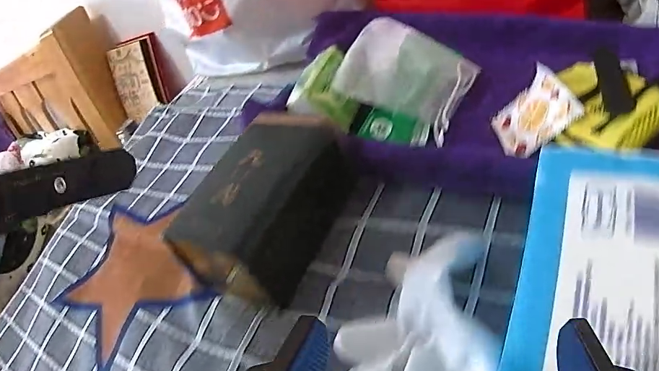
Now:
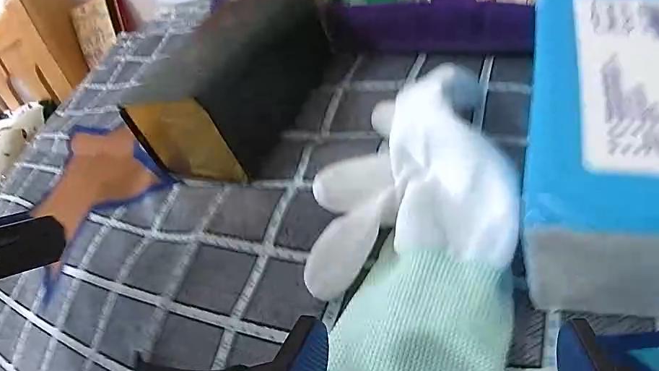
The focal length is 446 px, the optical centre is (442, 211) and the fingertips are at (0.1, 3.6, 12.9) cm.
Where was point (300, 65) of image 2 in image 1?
[324, 201]
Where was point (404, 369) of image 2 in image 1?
out of view
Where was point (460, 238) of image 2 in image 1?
out of view
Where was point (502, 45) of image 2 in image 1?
[508, 191]
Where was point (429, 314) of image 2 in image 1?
out of view
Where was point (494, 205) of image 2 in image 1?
out of view
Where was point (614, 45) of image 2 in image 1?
[594, 250]
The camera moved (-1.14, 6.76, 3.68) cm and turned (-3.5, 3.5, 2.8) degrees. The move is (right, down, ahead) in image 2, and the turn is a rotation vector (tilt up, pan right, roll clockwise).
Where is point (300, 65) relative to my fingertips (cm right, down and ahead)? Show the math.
Same point in image 1: (324, 201)
Lens distortion: too large to triangulate
Estimated depth ≈ 24.6 cm
Right of the camera ≈ -8.5 cm
Down from the camera ≈ -8.7 cm
From the fingertips = (right, down, depth) − fingertips = (-8.5, -8.7, 24.6) − (0.1, 3.6, 12.9) = (-8.6, -12.3, 11.7) cm
Between the fingers? no
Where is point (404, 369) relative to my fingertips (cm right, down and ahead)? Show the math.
Same point in image 1: out of view, so can't triangulate
Estimated depth ≈ 13.9 cm
Right of the camera ≈ -1.3 cm
Down from the camera ≈ 5.2 cm
From the fingertips = (right, down, depth) − fingertips = (-1.3, 5.2, 13.9) − (0.1, 3.6, 12.9) = (-1.4, 1.6, 1.0) cm
Between the fingers? maybe
